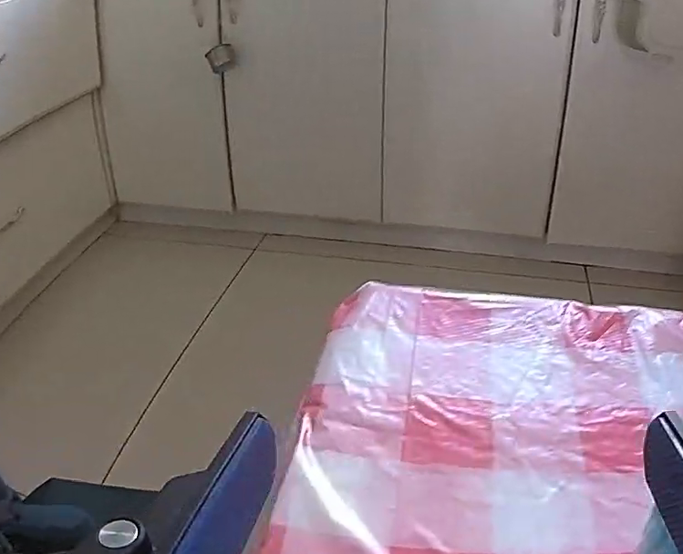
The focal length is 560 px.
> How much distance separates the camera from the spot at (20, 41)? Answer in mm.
944 mm.
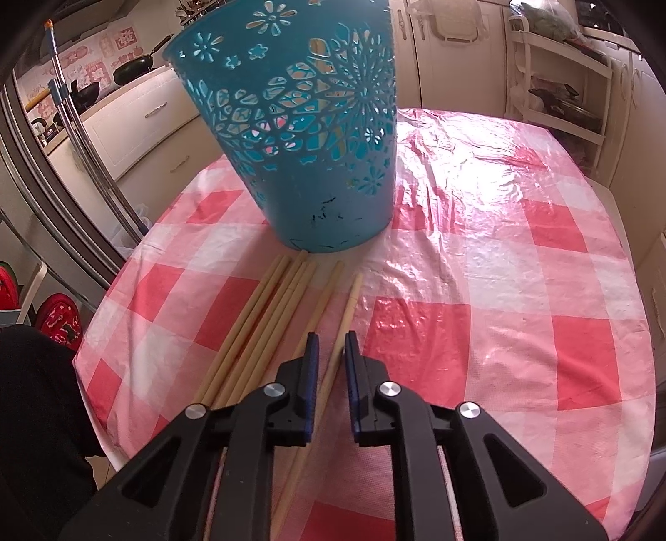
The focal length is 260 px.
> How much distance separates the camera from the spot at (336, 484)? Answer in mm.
87 mm.
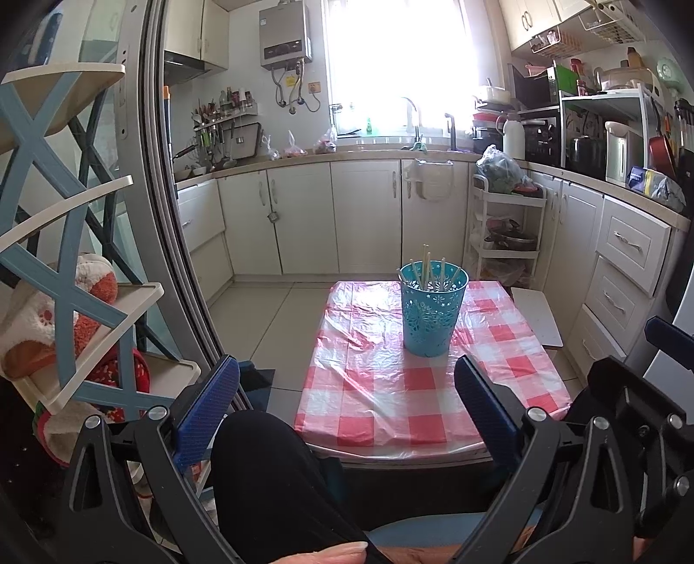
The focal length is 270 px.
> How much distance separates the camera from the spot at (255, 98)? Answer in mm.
1582 mm.
